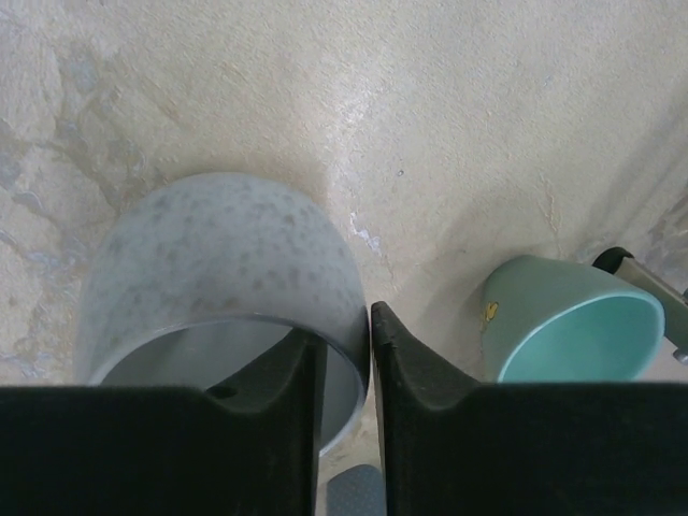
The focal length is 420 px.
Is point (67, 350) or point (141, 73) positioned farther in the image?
point (67, 350)

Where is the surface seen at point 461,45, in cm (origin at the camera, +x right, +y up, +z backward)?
(4.2, 8.3, -16.0)

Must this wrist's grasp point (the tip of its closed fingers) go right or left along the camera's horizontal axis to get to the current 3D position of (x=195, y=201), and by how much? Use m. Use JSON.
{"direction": "left", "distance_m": 0.044}

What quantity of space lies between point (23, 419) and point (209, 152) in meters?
0.141

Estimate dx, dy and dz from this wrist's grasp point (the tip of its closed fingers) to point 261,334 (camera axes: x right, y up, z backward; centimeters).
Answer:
(-3.8, -1.5, -3.3)

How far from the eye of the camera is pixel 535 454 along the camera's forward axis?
3.2 centimetres

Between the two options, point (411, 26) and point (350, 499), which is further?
point (350, 499)

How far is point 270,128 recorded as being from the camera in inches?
6.34

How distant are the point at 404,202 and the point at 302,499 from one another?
140mm

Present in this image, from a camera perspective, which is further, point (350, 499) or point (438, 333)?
point (350, 499)

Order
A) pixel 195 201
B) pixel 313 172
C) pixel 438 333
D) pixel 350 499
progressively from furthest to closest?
pixel 350 499
pixel 438 333
pixel 313 172
pixel 195 201

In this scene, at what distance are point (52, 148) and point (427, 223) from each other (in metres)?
0.155

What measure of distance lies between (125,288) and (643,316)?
0.213 meters

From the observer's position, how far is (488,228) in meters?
0.215

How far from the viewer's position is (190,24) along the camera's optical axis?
0.136 metres

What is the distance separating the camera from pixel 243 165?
0.167 m

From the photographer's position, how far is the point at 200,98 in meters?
0.149

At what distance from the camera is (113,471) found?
0.103 feet

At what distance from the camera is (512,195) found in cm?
20.6

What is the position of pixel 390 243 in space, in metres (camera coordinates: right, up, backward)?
(0.019, 0.010, -0.206)

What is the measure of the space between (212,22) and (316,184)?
69 mm

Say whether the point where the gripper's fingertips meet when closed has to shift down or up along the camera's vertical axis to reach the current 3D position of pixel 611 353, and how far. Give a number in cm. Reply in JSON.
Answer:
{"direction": "down", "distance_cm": 3.1}

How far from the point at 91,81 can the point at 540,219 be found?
20.5 cm

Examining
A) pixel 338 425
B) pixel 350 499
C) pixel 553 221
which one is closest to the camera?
pixel 338 425

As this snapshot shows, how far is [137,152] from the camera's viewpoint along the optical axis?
0.154m

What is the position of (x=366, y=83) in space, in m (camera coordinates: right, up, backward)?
(0.006, 0.069, -0.160)

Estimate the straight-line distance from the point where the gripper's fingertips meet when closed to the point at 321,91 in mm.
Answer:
81
